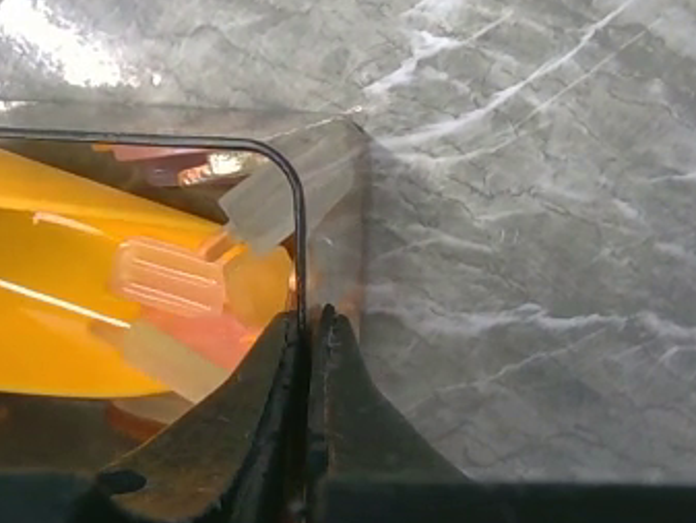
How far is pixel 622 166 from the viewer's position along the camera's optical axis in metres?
0.170

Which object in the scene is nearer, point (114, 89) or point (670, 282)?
point (670, 282)

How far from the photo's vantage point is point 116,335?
18.9 cm

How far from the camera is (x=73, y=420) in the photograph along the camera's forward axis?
0.209 meters

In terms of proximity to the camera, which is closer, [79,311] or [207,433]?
[207,433]

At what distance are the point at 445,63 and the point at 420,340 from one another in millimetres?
63

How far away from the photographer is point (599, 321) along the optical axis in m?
0.179

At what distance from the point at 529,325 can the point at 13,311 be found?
0.120 m

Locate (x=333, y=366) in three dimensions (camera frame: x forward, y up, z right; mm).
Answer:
(112, -14, -2)

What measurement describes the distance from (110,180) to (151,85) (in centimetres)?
2.5

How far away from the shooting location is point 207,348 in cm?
18.3

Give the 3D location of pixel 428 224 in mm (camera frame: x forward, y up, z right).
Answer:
(183, 8, 18)

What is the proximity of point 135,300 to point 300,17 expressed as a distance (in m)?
0.074

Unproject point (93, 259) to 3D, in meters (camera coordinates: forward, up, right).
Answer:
(0.186, 0.001, -0.058)

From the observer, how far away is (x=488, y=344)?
0.186m

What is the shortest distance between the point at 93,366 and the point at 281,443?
0.381 feet

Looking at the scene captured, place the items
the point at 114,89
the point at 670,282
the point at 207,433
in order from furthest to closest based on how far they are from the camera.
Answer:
the point at 114,89
the point at 670,282
the point at 207,433

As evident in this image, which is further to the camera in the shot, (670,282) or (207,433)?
(670,282)

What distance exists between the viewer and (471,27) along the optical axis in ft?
0.558

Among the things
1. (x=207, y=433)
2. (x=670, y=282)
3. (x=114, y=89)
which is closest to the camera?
(x=207, y=433)

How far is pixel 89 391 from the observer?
0.625 ft

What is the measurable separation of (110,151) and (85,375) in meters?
0.052

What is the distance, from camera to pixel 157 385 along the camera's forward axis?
0.628ft
